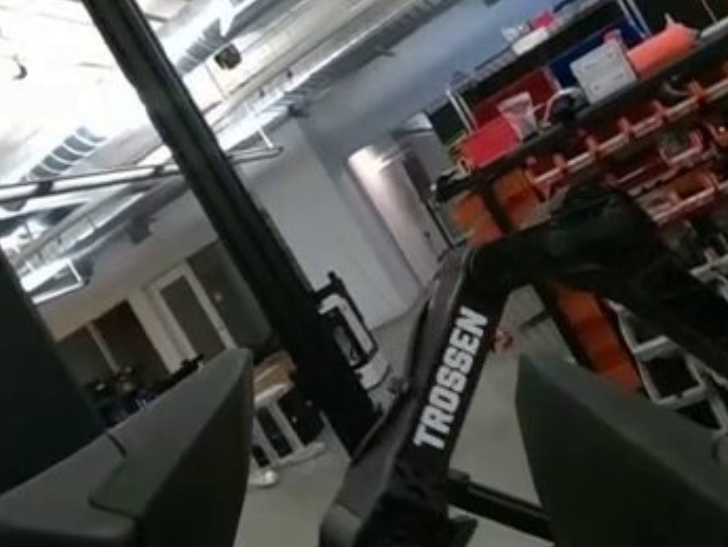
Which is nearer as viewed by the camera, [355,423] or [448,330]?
[448,330]

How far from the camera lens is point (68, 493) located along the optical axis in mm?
61

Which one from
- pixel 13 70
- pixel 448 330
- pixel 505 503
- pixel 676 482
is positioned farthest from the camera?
pixel 13 70

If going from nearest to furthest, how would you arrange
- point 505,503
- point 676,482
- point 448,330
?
point 676,482 → point 448,330 → point 505,503

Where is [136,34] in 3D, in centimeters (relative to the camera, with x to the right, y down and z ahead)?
(-20.8, -21.7, 60.0)

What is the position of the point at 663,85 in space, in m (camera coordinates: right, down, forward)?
(0.838, -0.529, 1.960)

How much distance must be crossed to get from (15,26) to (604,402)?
4037mm

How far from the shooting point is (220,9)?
386.3 centimetres

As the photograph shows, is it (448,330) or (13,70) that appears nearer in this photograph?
(448,330)

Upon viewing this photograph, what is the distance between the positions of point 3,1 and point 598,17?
10.490 feet

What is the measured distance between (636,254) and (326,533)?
10.61 inches

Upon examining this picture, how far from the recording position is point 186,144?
60.4cm

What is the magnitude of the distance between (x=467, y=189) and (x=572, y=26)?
193.2 centimetres

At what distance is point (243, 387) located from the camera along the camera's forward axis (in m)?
0.092

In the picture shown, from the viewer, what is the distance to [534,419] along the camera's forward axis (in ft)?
0.328

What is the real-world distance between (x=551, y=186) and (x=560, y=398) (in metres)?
2.221

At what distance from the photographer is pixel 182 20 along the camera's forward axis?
3.987 meters

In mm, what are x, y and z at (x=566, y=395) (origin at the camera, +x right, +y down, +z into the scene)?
(26, 16, 90)

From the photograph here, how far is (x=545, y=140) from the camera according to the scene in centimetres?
213.0

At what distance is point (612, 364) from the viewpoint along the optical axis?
7.888 ft

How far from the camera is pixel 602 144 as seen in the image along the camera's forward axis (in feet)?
6.726

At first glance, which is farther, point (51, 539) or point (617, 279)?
point (617, 279)

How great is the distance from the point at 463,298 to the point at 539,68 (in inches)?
154.18
